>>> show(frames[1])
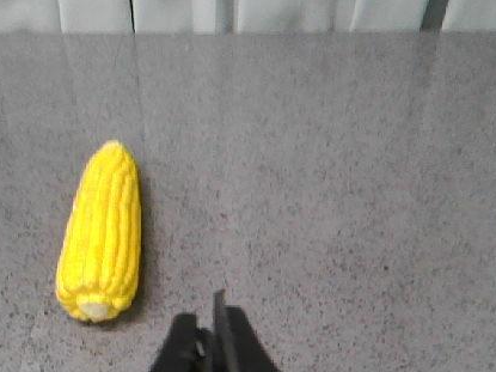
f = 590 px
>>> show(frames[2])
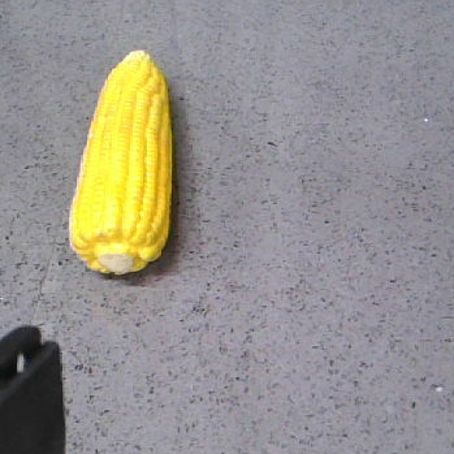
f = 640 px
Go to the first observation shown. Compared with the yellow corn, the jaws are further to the right in the image.
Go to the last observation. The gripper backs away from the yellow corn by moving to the right.
